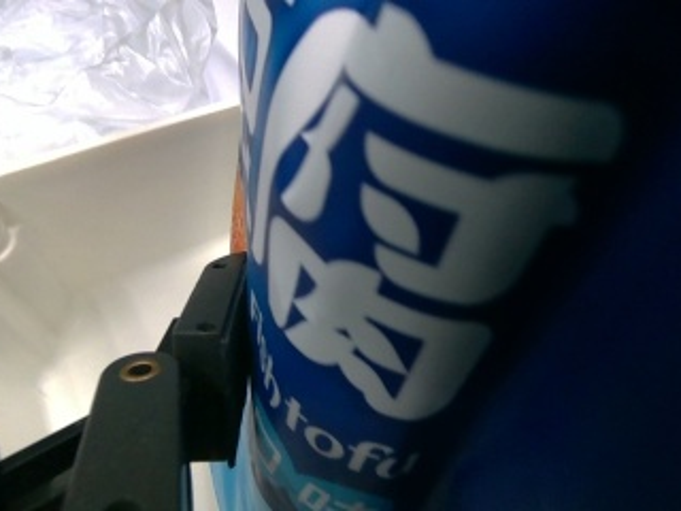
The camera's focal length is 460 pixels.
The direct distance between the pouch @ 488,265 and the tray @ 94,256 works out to 19.8 cm.
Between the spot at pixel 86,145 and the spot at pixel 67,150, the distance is 0.7 cm.
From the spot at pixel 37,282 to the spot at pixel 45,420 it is 5.7 cm.
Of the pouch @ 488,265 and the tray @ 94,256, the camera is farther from the tray.
